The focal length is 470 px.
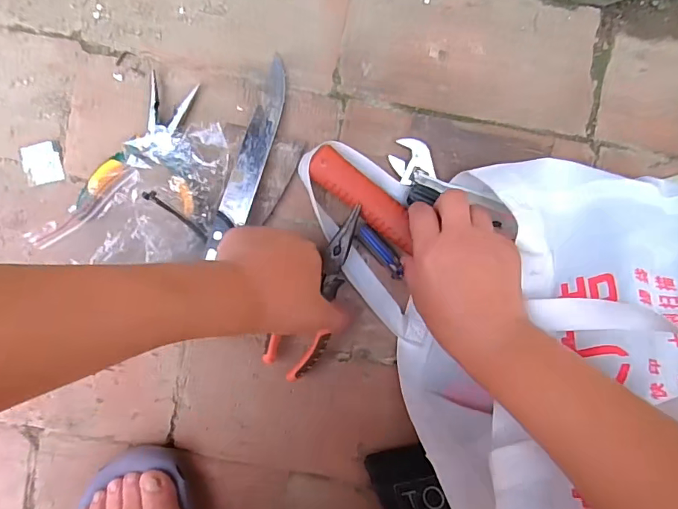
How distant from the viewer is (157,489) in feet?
1.382

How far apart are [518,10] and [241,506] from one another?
0.526m

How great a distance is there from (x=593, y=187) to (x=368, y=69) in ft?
0.726

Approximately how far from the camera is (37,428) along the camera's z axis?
0.466m

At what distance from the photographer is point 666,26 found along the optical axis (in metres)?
0.404

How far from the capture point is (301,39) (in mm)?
426

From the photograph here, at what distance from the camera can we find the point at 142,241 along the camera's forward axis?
396mm

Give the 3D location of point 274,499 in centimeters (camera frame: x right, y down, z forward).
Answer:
(-5.9, 23.2, 45.0)

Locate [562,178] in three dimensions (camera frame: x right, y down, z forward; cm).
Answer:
(18.3, -6.3, 36.6)

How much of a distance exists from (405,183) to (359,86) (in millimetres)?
98

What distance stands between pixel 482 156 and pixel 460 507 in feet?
0.941

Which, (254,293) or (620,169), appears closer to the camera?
(254,293)

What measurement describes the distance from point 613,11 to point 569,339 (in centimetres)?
30.7

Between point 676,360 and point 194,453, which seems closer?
point 676,360

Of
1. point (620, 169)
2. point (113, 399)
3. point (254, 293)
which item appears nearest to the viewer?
point (254, 293)

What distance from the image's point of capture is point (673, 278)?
34.3 cm

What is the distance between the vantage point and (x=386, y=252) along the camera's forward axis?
41.8 centimetres

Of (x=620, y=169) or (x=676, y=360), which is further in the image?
(x=620, y=169)

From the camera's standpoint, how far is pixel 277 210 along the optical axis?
0.434 meters

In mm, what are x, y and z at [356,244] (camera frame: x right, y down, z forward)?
(17, -9, 425)

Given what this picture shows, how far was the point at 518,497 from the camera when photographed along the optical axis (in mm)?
280

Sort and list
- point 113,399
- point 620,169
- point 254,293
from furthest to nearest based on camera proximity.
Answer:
point 113,399
point 620,169
point 254,293

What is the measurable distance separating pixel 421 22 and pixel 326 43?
88mm
